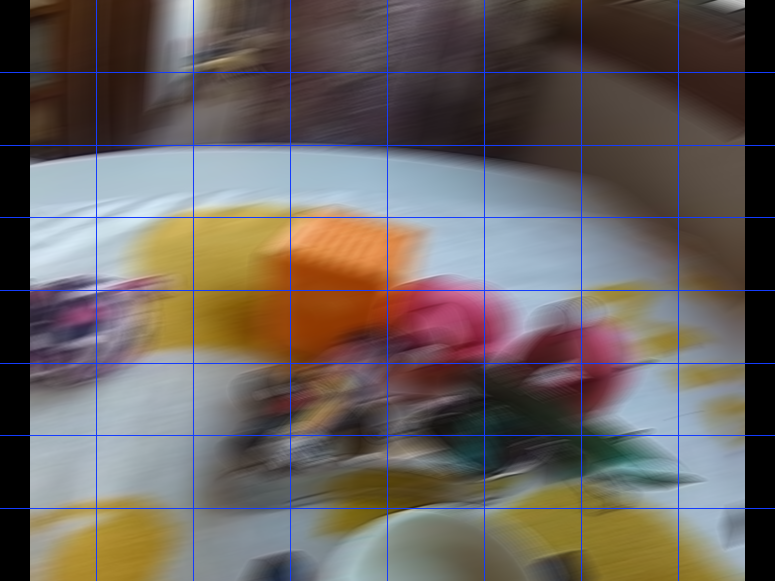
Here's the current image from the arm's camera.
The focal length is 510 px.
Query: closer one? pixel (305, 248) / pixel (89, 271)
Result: pixel (305, 248)
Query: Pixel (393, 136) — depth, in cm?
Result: 76.4
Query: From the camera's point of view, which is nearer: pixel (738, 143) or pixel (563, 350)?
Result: pixel (563, 350)
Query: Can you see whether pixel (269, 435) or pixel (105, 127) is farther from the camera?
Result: pixel (105, 127)
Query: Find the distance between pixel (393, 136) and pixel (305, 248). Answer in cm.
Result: 59.6
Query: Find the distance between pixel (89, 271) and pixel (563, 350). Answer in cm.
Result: 25.6
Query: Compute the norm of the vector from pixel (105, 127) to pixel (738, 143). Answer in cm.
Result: 165.0
